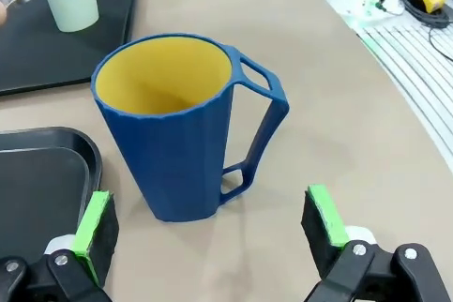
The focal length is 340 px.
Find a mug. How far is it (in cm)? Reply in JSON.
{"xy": [163, 88], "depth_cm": 22.7}
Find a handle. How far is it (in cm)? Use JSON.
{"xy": [278, 111], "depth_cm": 18.9}
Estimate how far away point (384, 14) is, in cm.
69.5
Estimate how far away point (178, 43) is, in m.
0.208
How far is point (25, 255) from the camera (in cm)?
20.6
